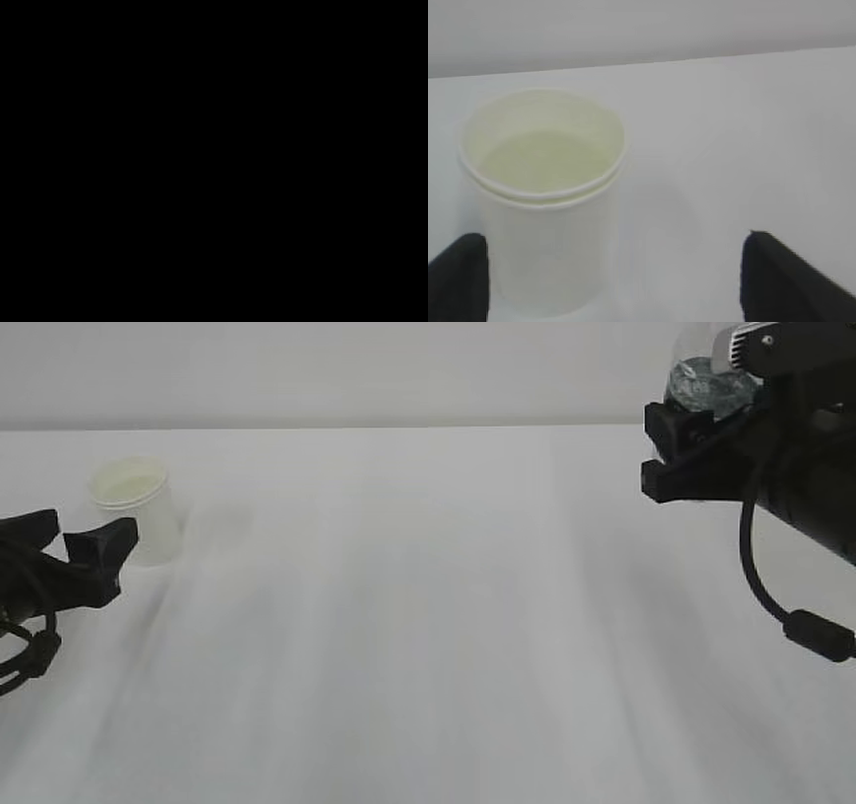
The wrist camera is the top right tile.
Report the depth value at the cup located at (543, 201).
(1) 172mm
(2) 79mm

1

how far is the surface at (653, 259) from the cup located at (543, 201) in real life
(1) 104mm
(2) 48mm
(3) 22mm

1

Tell me: the surface at (653, 259) or the surface at (547, 73), which is nearer the camera?
(1) the surface at (653, 259)
(2) the surface at (547, 73)

1

camera to the surface at (593, 193) distance pls
(1) 364mm
(2) 720mm
(3) 93mm
(4) 184mm

4

Please tell me the depth of the surface at (514, 94) as seen from the camera.
(1) 58mm
(2) 90mm
(3) 222mm
(4) 142mm

3

Along the optical axis, what's the offset from the surface at (696, 237) to the surface at (813, 45)?
(1) 155mm
(2) 225mm

2

Along the viewing direction, how far away is the surface at (809, 282)?
(1) 21mm
(2) 45mm
(3) 10mm
(4) 95mm

4

Please give distance of the surface at (696, 237) from the surface at (593, 193).
(1) 67mm
(2) 167mm
(3) 106mm

3

